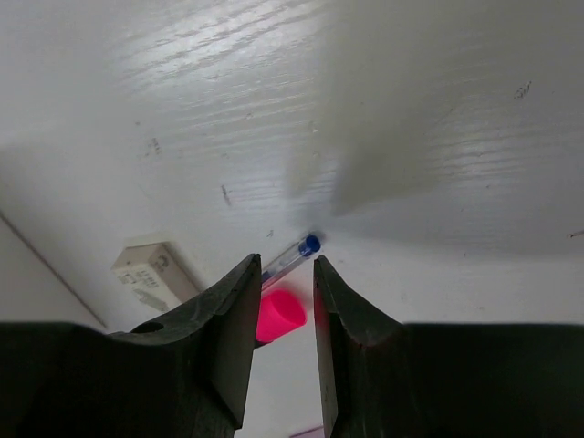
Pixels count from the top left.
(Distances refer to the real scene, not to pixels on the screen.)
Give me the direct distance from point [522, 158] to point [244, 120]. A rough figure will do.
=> About 10 centimetres
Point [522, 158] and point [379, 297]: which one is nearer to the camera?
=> Point [522, 158]
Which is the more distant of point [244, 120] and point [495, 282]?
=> Point [495, 282]
